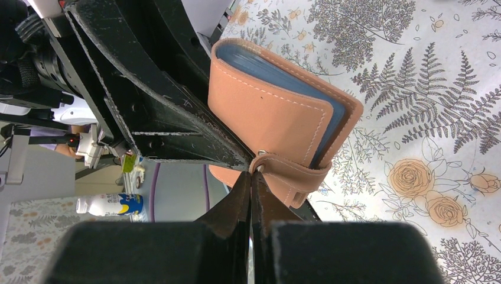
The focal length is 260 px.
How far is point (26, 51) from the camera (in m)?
0.177
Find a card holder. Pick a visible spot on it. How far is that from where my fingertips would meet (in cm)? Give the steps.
Where the fingertips would meet: at (251, 176), depth: about 14.9 cm
Card holder: at (272, 112), depth: about 12.0 cm
Forward = object depth - fingertip depth = 12.0 - 14.9 = -2.9 cm
Right of the fingertips: about 1.0 cm
Down from the fingertips: about -3.3 cm
Total distance = sqrt(forward^2 + right^2 + down^2) = sqrt((-2.9)^2 + 1.0^2 + (-3.3)^2) = 4.5 cm
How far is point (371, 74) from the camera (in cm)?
30.1
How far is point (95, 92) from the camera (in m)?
0.152
